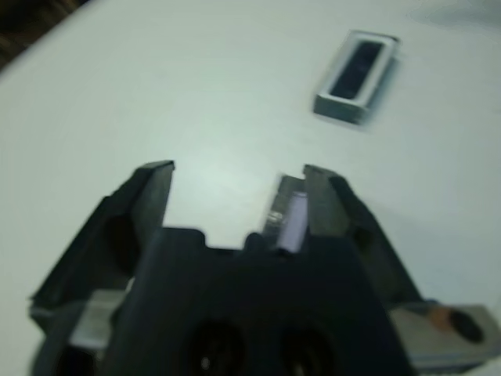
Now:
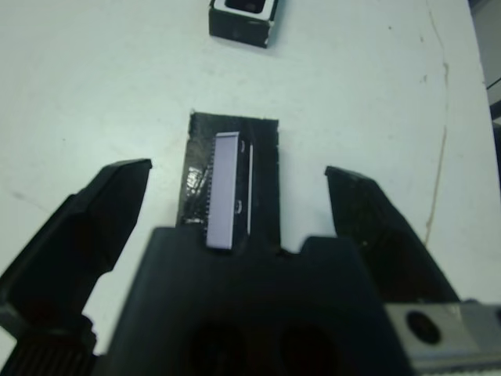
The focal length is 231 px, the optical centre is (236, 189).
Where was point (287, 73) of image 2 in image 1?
[375, 148]
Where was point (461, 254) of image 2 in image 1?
out of view
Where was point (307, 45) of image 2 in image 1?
[400, 125]
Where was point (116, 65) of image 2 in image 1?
[237, 129]
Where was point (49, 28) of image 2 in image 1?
[200, 98]
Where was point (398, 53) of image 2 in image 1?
[500, 141]
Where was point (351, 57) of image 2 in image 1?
[446, 139]
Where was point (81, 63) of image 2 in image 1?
[216, 125]
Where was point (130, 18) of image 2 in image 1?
[253, 95]
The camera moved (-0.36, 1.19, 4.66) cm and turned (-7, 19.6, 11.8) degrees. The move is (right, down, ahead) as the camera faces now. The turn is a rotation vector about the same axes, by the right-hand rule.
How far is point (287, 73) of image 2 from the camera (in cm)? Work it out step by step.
Same point in image 1: (375, 148)
Lens distortion: small
Without the rotation = (375, 148) rotated by (7, -19.6, -11.8) degrees = (273, 107)
Disparity in y = 107 - 73 = 34 px
Pixels from centre = 107 - 189 = -82 px
Depth = (focal length × move down - pixels from centre × move ahead) / disparity = (231 × 1.19 - (-82) × 4.66) / 34 = (274.89 - (-382.12)) / 34 = 657.01 / 34 = 19.3 cm
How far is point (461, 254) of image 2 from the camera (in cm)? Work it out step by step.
Same point in image 1: out of view, so can't triangulate
Estimated depth ≈ 16.1 cm
